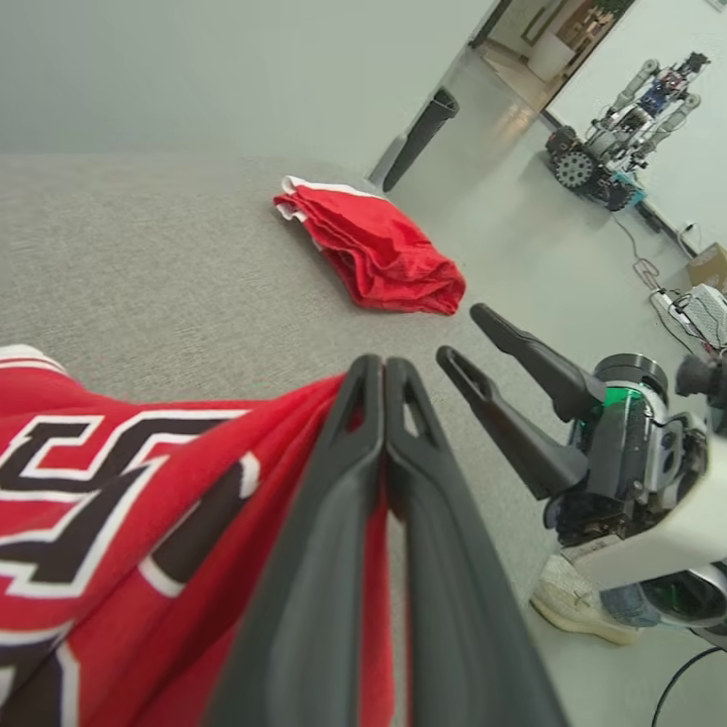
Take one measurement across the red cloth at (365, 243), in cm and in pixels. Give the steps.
Real span ≈ 17.5 cm
Edge pixels: (302, 179), (434, 312)
Span in pixels = √((434 - 302)² + (312 - 179)²) = 187 px
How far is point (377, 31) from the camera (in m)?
0.84
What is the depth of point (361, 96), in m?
0.96
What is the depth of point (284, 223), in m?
0.44
